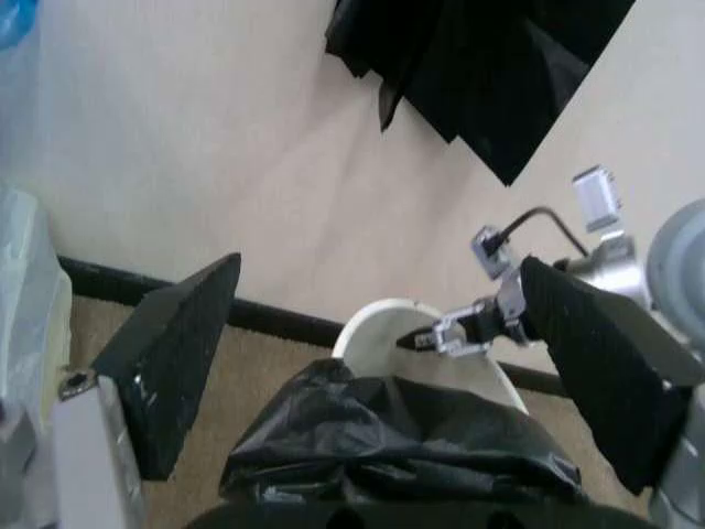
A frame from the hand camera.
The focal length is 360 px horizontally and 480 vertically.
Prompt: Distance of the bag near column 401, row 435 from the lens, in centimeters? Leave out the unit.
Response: 28.1

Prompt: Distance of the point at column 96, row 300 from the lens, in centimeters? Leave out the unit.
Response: 56.3

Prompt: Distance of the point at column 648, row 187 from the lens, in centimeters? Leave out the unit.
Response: 61.8

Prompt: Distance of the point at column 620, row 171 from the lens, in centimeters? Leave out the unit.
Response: 58.9

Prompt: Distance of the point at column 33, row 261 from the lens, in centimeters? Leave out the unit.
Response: 41.6

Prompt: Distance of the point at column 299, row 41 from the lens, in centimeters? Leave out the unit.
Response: 41.7

